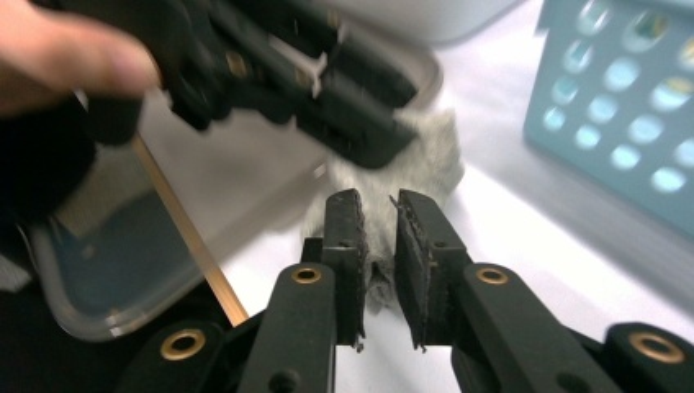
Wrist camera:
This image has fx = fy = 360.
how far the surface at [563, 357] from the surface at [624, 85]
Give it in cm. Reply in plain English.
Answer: Straight-line distance, the surface at [563, 357] to the surface at [624, 85]: 11.3 cm.
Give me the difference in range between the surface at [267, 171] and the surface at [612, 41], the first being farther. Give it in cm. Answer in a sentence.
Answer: Subtracting the depth of the surface at [612, 41] from that of the surface at [267, 171] gives 7.6 cm.
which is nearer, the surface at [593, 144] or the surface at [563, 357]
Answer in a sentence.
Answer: Of the two, the surface at [593, 144] and the surface at [563, 357], the one nearest the camera is the surface at [563, 357].
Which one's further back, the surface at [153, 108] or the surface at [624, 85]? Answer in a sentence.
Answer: Of the surface at [153, 108] and the surface at [624, 85], the one with the larger depth is the surface at [153, 108].
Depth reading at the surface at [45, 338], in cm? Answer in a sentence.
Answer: The surface at [45, 338] appears at a camera distance of 16.0 cm.
